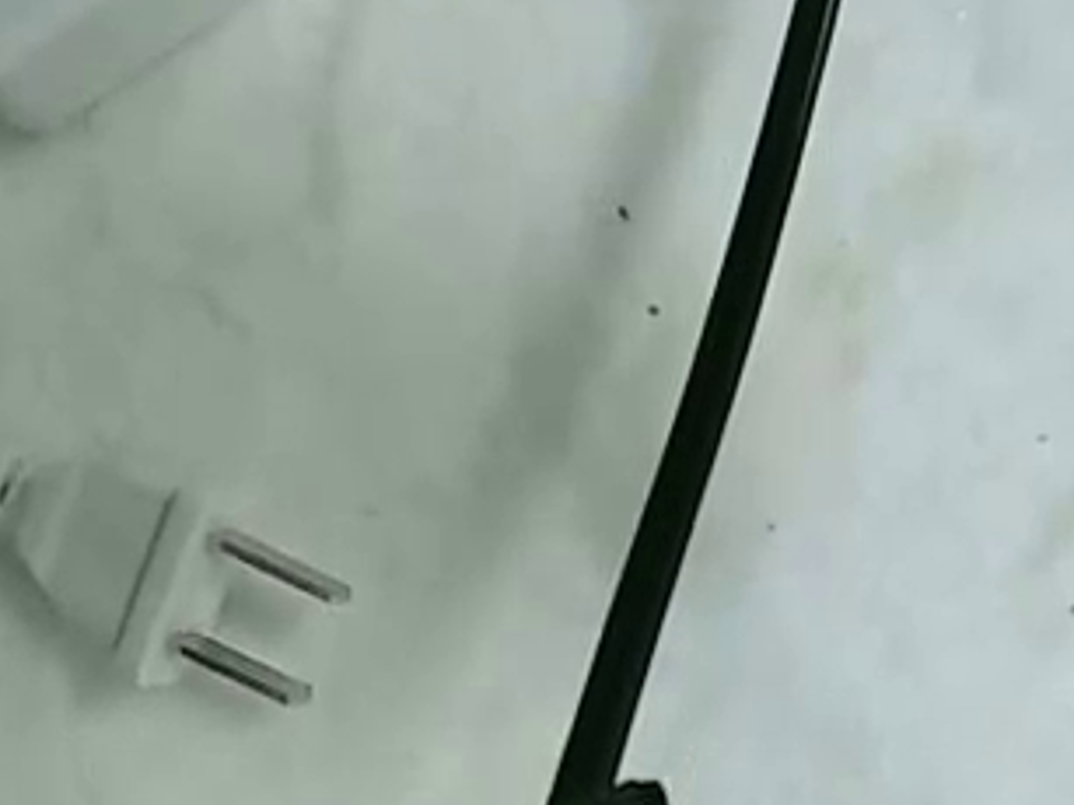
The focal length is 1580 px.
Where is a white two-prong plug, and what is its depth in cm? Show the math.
Pixel: (131, 558)
Endpoints: (71, 623), (151, 488)
Size in pixels = sqrt((151 - 71)^2 + (623 - 488)^2) = 157 px
Actual size ≈ 1.8 cm
Depth = focal length * actual size / size in pixels = 1580 * 1.8 / 157 = 18.1 cm
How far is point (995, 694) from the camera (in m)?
0.189
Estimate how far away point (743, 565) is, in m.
0.188
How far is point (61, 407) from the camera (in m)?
0.186
